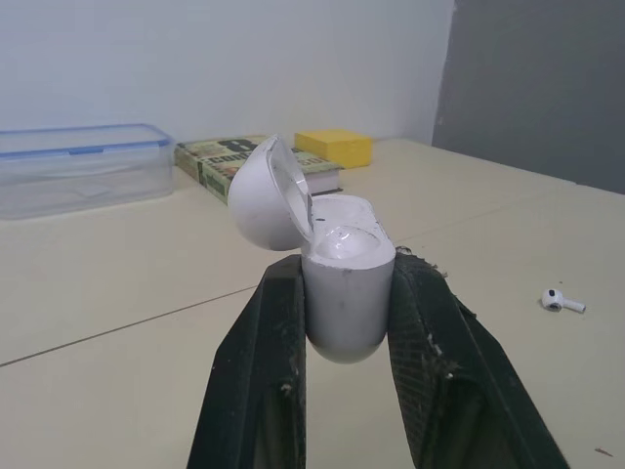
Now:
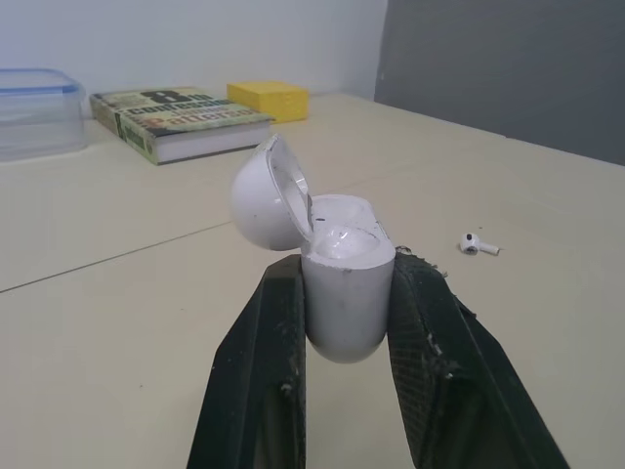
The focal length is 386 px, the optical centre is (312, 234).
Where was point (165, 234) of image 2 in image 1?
[250, 280]
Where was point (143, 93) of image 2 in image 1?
[219, 142]
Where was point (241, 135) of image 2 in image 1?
[312, 183]
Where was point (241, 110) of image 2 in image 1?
[311, 159]
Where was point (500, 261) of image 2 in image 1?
[587, 320]
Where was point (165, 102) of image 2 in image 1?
[240, 150]
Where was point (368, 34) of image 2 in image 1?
[428, 83]
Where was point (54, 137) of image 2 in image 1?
[146, 184]
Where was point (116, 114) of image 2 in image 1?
[199, 163]
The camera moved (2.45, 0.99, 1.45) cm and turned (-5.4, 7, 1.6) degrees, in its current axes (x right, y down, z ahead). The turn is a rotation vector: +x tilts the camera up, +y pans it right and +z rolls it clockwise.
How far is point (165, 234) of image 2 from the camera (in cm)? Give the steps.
Same point in image 1: (250, 280)
Lens distortion: small
Without the rotation = (250, 280) rotated by (5.4, -7, -1.6) degrees = (202, 247)
Disparity in x = 202 - 165 = 37 px
Pixels from centre = 202 - 312 = -110 px
Depth = (focal length * move right - pixels from centre * move ahead) / disparity = (386 * 2.45 - (-110) * 1.45) / 37 = (945.7 - (-159.5)) / 37 = 1105.2 / 37 = 29.9 cm
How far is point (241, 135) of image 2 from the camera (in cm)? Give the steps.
Same point in image 1: (312, 183)
Lens distortion: small
Without the rotation = (312, 183) rotated by (5.4, -7, -1.6) degrees = (262, 146)
Disparity in x = 262 - 241 = 21 px
Pixels from centre = 262 - 312 = -50 px
Depth = (focal length * move right - pixels from centre * move ahead) / disparity = (386 * 2.45 - (-50) * 1.45) / 21 = (945.7 - (-72.5)) / 21 = 1018.2 / 21 = 48.5 cm
